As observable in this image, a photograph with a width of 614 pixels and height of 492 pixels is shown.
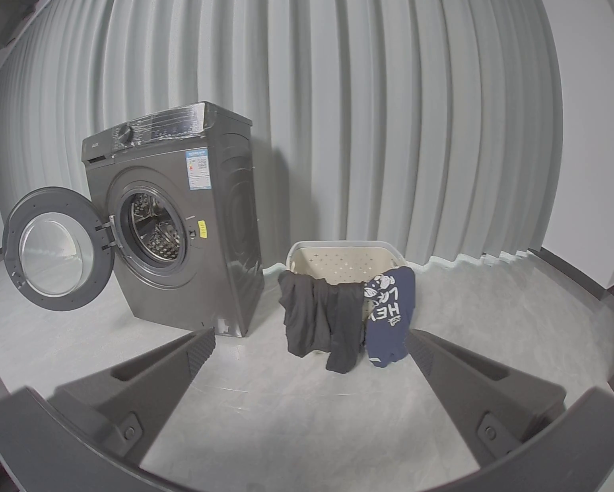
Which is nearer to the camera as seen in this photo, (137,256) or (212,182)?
(212,182)

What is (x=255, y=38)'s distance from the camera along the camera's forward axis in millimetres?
711

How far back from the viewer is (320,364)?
69.7cm

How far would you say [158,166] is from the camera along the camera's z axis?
1.658ft

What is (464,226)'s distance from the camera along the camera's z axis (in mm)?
1113

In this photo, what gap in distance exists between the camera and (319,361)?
0.708 metres

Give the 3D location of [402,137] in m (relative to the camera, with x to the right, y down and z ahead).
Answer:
(0.503, -0.559, 0.931)

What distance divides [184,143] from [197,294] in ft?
1.686

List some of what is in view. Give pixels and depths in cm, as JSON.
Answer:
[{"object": "pleated curtain", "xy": [368, 81], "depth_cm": 80.2}]

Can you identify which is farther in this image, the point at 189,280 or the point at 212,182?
the point at 189,280

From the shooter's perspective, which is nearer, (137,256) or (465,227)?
(137,256)

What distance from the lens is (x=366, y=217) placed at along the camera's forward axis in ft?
3.628

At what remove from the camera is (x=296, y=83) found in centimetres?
82.3

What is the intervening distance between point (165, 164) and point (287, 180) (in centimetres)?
62.0

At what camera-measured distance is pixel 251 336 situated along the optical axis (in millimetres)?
816

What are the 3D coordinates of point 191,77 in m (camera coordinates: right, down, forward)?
(-0.634, -0.905, 0.813)

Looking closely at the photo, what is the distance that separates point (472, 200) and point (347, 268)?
3.148ft

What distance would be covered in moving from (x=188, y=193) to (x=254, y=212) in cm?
38.9
